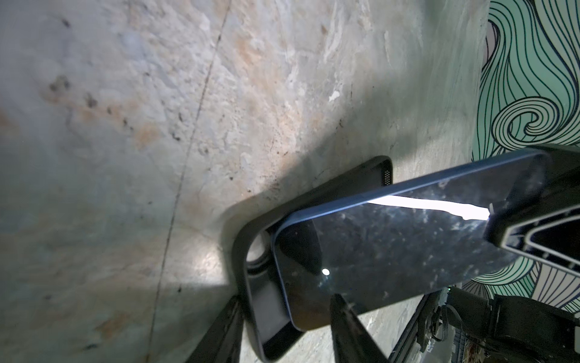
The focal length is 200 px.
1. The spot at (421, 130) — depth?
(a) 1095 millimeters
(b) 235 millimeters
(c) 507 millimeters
(b)
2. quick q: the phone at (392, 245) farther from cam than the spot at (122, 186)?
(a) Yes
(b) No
(a)
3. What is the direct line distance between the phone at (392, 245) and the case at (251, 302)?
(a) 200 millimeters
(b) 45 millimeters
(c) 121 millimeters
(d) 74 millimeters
(d)
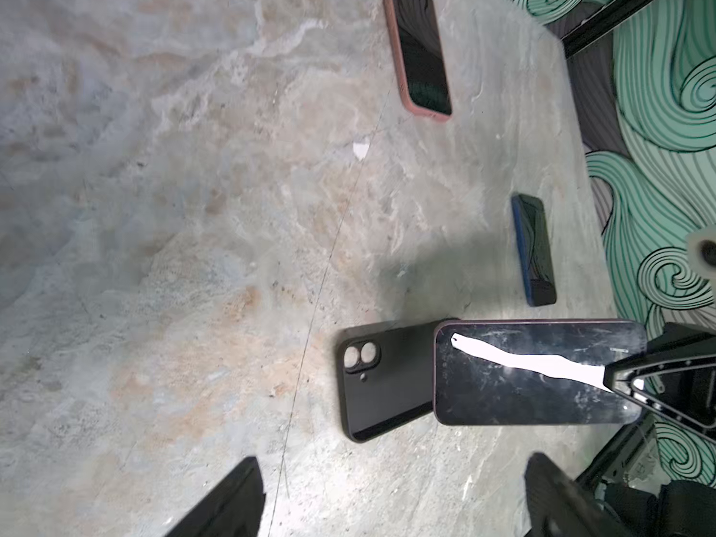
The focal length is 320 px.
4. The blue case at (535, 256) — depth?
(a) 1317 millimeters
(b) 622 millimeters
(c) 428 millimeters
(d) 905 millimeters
(c)
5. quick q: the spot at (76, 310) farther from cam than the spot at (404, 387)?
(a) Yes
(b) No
(b)
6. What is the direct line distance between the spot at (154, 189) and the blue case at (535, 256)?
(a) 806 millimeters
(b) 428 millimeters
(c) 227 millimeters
(b)
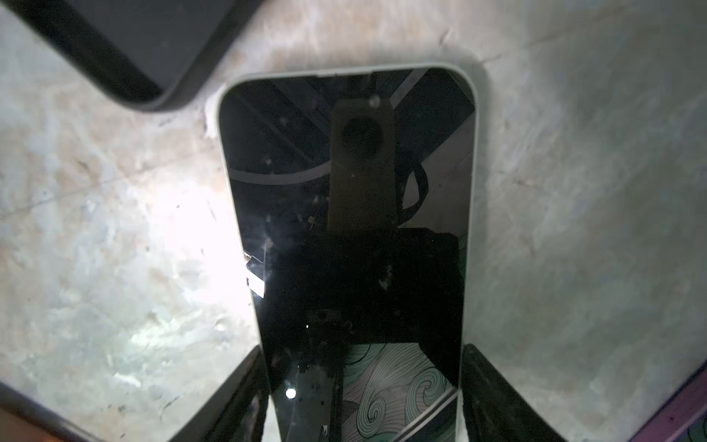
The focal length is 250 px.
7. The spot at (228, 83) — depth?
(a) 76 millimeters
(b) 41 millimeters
(a)
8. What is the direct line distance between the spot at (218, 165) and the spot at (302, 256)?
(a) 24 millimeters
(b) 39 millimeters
(b)
